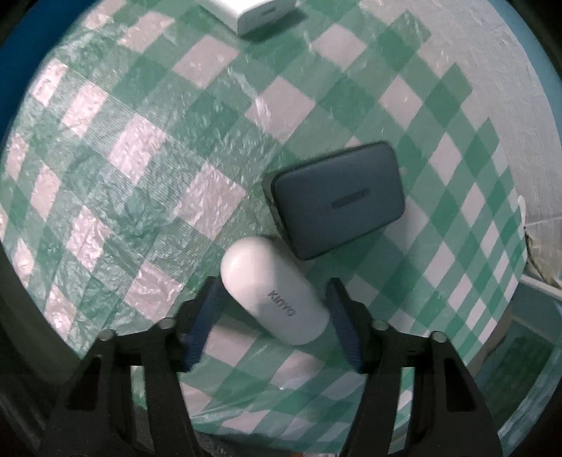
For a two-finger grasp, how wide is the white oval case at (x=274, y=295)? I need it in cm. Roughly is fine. 3 centimeters
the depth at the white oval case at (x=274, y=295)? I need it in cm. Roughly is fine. 10 centimeters
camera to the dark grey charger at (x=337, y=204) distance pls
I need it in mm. 90 millimeters
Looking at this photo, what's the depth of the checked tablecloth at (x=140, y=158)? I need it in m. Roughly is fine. 0.11 meters
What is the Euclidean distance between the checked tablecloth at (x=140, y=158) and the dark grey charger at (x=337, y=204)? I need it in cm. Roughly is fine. 11 centimeters
